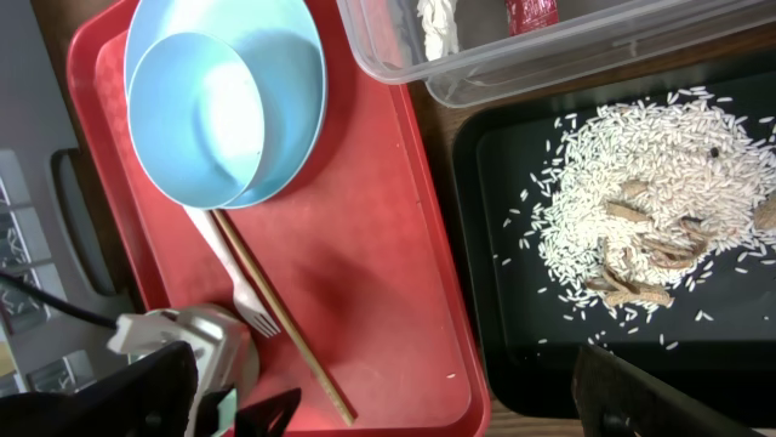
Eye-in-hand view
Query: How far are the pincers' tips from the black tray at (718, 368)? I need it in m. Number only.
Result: 0.248
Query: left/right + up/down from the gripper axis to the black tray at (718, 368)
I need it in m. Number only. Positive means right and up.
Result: 0.198, -0.107
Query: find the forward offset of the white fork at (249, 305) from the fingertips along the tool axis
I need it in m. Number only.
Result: 0.200
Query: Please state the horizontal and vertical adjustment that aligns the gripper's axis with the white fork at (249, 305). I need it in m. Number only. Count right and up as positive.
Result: -0.116, -0.135
